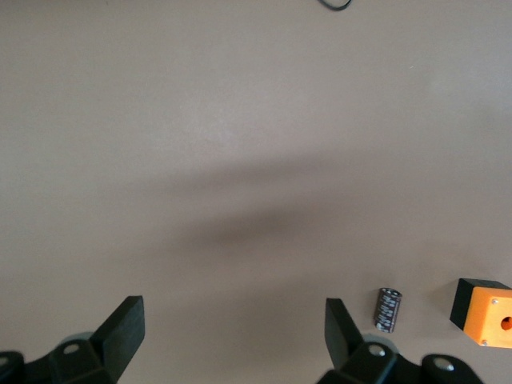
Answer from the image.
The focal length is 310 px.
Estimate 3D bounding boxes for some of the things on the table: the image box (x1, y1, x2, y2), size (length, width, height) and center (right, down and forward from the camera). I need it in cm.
1. black cylindrical capacitor: [374, 288, 402, 333]; [6.3, 2.7, 2.6]; [20.5, 18.5, 48.3] cm

